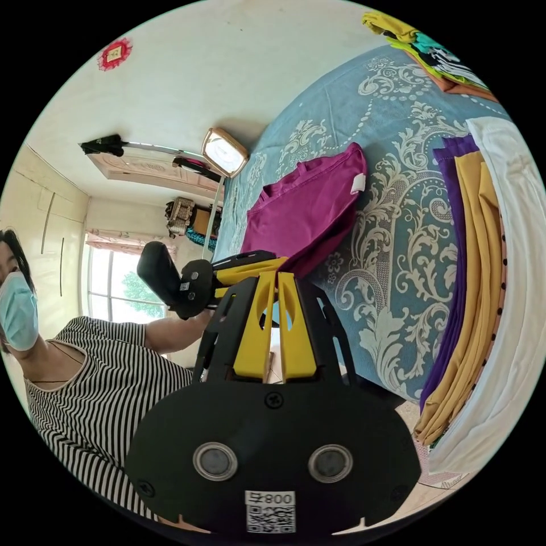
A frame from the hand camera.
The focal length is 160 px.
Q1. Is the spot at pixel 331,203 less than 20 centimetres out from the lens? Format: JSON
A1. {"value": false}

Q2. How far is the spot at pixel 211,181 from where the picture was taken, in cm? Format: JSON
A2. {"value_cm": 216.9}

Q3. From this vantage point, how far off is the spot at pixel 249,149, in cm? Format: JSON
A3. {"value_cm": 118.2}

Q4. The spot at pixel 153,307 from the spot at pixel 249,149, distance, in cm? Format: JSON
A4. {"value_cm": 449.0}

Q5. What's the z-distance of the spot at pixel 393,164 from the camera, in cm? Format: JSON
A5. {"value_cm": 23.1}

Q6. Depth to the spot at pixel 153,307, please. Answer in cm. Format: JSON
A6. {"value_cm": 365.1}

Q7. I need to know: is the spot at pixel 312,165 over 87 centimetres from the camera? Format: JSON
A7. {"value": false}

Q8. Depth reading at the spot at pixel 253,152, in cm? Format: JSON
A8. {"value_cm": 107.3}

